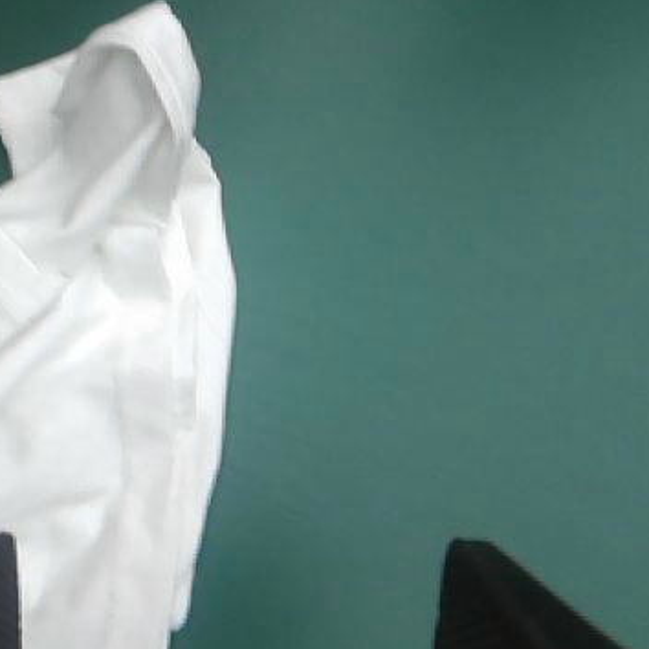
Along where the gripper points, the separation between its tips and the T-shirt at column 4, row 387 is 23.4cm.
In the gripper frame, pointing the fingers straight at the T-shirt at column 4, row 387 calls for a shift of 8.9cm to the left and 6.5cm down.
